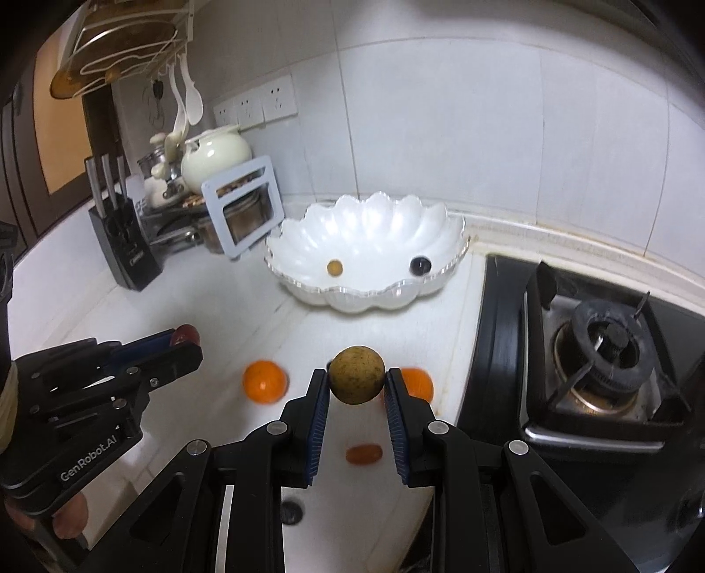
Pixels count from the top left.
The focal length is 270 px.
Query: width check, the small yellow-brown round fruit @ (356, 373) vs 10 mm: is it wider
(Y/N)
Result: Y.
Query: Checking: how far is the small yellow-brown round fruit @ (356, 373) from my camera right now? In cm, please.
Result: 11.3 cm.
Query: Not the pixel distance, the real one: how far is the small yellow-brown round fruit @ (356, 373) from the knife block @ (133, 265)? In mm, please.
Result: 614 mm.
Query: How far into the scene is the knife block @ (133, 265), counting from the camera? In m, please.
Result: 0.452 m.
